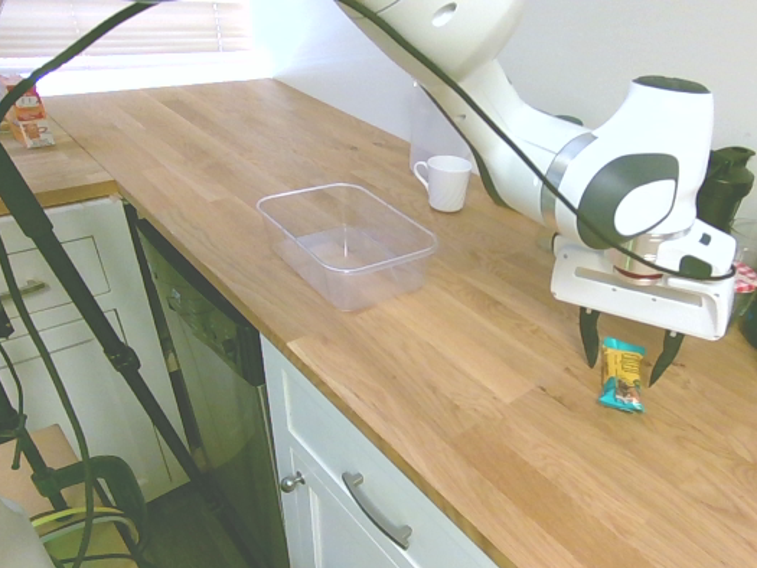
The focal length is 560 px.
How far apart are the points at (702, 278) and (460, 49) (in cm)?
34.6
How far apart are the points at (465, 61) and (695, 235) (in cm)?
33.3
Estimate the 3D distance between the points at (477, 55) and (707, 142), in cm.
26.7
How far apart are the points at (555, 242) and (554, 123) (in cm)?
16.4
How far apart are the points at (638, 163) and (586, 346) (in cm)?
29.3
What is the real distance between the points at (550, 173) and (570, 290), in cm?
20.4
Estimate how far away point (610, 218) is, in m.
0.460
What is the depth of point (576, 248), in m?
0.623
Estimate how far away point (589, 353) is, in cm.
70.8
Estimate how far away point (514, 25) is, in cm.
32.9
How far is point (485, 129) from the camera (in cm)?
49.4
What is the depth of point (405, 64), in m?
0.347
